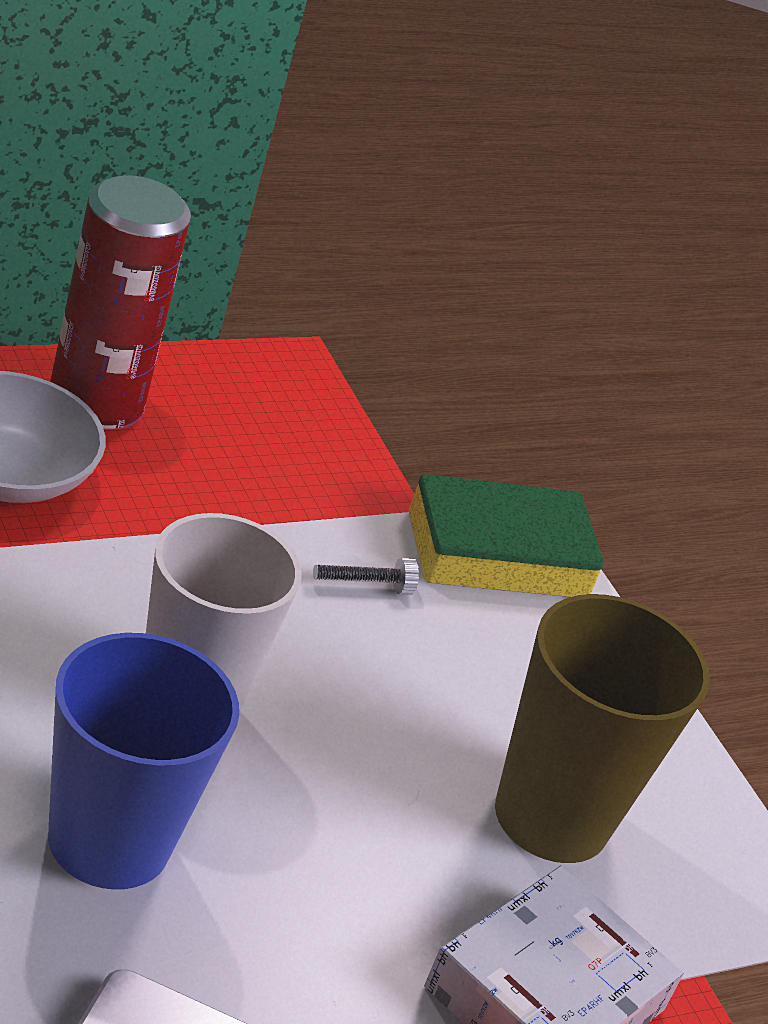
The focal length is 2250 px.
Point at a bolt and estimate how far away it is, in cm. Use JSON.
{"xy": [397, 575], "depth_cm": 116.5}
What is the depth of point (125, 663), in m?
0.97
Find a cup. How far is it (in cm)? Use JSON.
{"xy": [224, 578], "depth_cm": 105.1}
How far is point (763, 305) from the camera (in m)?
2.92
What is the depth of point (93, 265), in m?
1.15
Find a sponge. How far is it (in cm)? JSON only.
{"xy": [504, 536], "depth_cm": 118.9}
